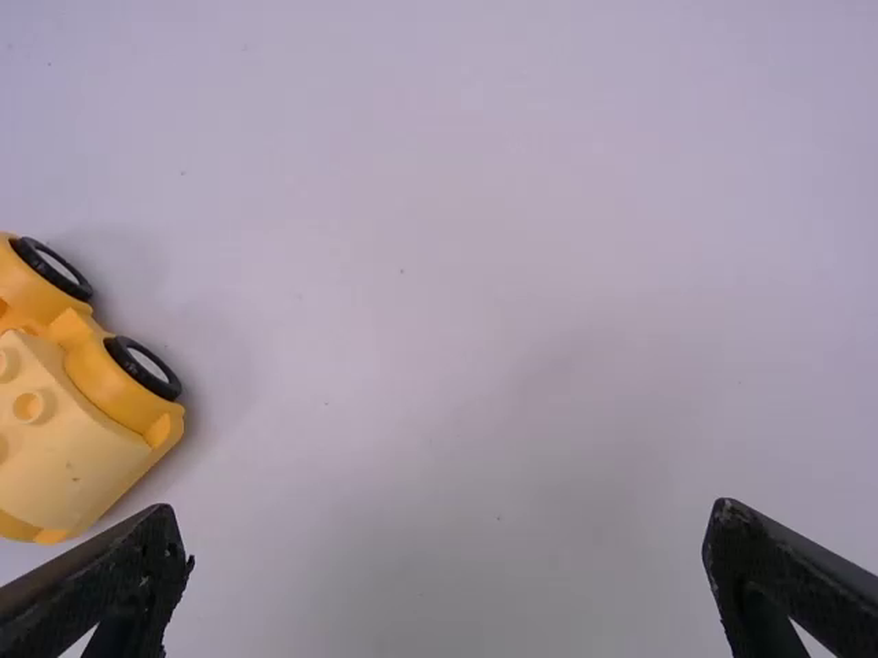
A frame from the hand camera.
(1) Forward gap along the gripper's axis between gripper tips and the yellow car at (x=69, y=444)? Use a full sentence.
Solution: The approach depth from the fingertips to the yellow car at (x=69, y=444) is about 1.7 in.
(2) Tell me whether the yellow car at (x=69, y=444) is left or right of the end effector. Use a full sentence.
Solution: Relative to my fingers, the yellow car at (x=69, y=444) is on my left.
